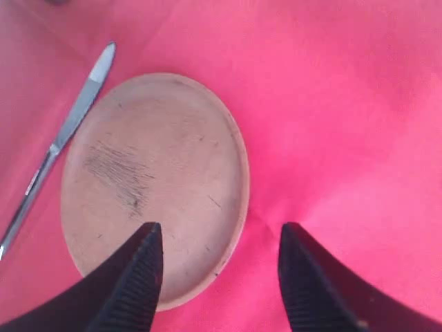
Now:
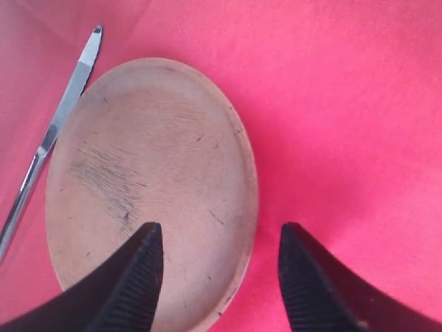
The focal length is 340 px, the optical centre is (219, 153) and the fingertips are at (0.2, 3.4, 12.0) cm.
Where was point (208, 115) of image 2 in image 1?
[209, 120]
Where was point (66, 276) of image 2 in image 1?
[79, 254]
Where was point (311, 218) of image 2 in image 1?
[290, 199]
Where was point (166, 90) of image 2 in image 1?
[174, 99]
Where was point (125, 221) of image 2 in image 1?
[134, 207]
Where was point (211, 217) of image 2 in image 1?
[210, 201]
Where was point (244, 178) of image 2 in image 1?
[239, 170]
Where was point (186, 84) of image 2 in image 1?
[191, 95]
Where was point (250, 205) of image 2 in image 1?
[243, 191]
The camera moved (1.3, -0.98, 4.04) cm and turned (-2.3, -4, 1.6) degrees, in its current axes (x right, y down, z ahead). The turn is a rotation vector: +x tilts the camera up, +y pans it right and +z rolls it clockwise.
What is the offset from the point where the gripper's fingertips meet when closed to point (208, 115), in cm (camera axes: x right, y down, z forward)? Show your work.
Same point in image 1: (209, 120)
Lens distortion: small
With the camera's turn undone = (209, 120) rotated by (2.3, 4, -1.6) degrees = (232, 106)
Disparity in x = 232 − 208 = 24 px
Pixels from centre = 232 − 219 = 13 px
Depth = (focal length × move right − pixels from centre × move ahead) ÷ disparity = (340 × 1.3 − 13 × 4.04) ÷ 24 = (442 − 52.52) ÷ 24 = 389.48 ÷ 24 = 16.2 cm
Right of the camera = (x − centre x) × depth ÷ focal length = (208 − 219) × 16.2 ÷ 340 = -0.5 cm
Down from the camera = (y − centre y) × depth ÷ focal length = (115 − 153) × 16.2 ÷ 340 = -1.8 cm
From the fingertips = (right, down, depth) − fingertips = (-0.5, -1.8, 16.2) − (0.2, 3.4, 12.0) = (-0.7, -5.2, 4.2) cm
Is that point where the fingertips would close? no
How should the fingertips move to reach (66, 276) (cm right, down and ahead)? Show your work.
Same point in image 1: (79, 254)
Lens distortion: small
With the camera's turn undone = (79, 254) rotated by (2.3, 4, -1.6) degrees = (110, 240)
Disparity in x = 110 − 66 = 44 px
Pixels from centre = 110 − 219 = -109 px
Depth = (focal length × move right − pixels from centre × move ahead) ÷ disparity = (340 × 1.3 − (-109) × 4.04) ÷ 44 = (442 − (-440.36)) ÷ 44 = 882.36 ÷ 44 = 20.1 cm
Right of the camera = (x − centre x) × depth ÷ focal length = (66 − 219) × 20.1 ÷ 340 = -9.0 cm
Down from the camera = (y − centre y) × depth ÷ focal length = (276 − 153) × 20.1 ÷ 340 = 7.3 cm
From the fingertips = (right, down, depth) − fingertips = (-9.0, 7.3, 20.1) − (0.2, 3.4, 12.0) = (-9.2, 3.9, 8.1) cm
Is that point where the fingertips would close? no
